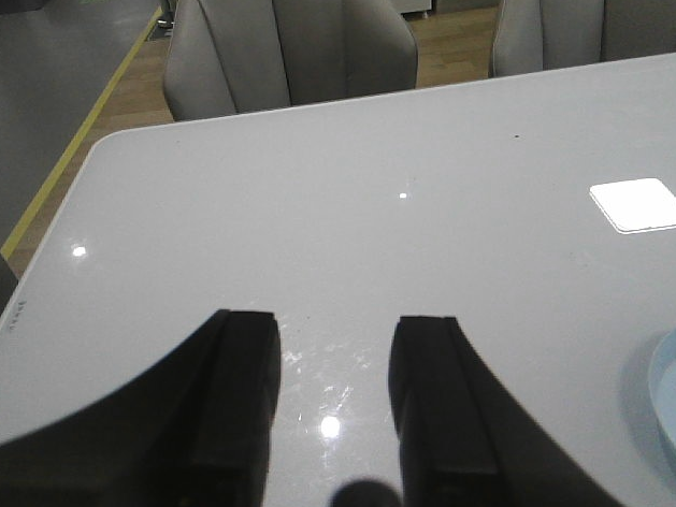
Is the separation between the spot at [527, 162] and the camera under 1300 mm?
Yep.

How far is the spot at [523, 373] from me, looking through this camera, in millimetres?
444

Compare the depth of the spot at [216, 218] and the spot at [135, 433]; which is closer to the camera?
spot at [135, 433]

Find the distance between the spot at [214, 202] and the camera. In millimetres, please.
677

Not the pixel distance, the real one: how far is the spot at [406, 402] from the spot at [135, 433], in millimetres?
45

